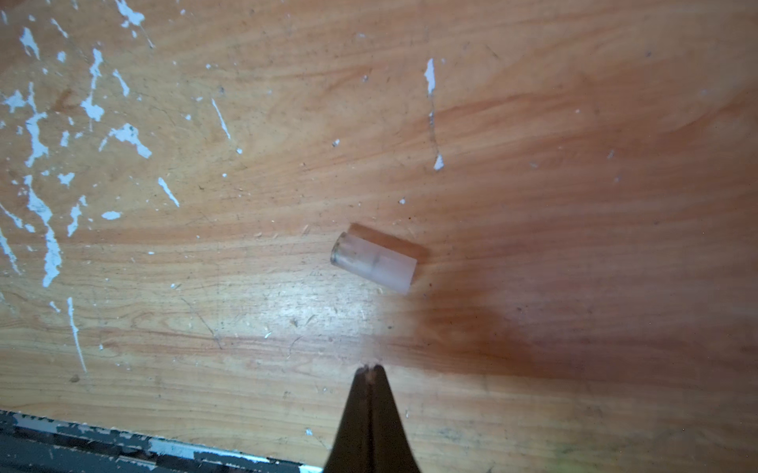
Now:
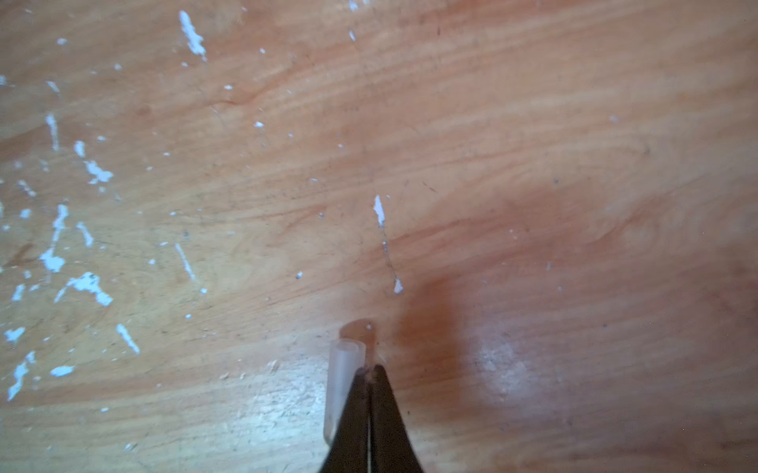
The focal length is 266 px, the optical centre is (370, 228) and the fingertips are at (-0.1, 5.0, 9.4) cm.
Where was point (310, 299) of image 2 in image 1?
[345, 168]
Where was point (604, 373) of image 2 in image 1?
[640, 269]
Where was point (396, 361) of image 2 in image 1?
[426, 237]
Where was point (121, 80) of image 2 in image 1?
out of view
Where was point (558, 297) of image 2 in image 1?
[612, 189]
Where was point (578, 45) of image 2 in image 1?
out of view
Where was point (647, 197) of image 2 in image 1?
[755, 82]
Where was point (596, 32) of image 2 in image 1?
out of view
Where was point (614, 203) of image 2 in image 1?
[713, 86]
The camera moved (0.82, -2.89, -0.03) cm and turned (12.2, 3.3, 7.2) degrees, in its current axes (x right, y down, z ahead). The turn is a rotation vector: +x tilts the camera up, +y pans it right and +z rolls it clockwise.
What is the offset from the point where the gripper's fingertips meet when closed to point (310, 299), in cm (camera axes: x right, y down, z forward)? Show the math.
Same point in image 1: (345, 168)
Lens distortion: small, but non-square pixels can throw off triangulation
Depth by eye: about 12.5 cm
Right of the camera: about -2.8 cm
Down from the camera: about 3.1 cm
Offset = (right, down, depth) - fingertips = (-2.8, 3.1, 12.5) - (-0.1, 5.0, 9.4) = (-2.7, -1.9, 3.1) cm
Between the fingers? no
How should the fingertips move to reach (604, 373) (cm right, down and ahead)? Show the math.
Same point in image 1: (640, 269)
Lens distortion: small, but non-square pixels can throw off triangulation
Depth by eye: about 10.3 cm
Right of the camera: about 9.1 cm
Down from the camera: about 5.3 cm
Offset = (right, down, depth) - fingertips = (9.1, 5.3, 10.3) - (-0.1, 5.0, 9.4) = (9.2, 0.3, 0.9) cm
Between the fingers? no
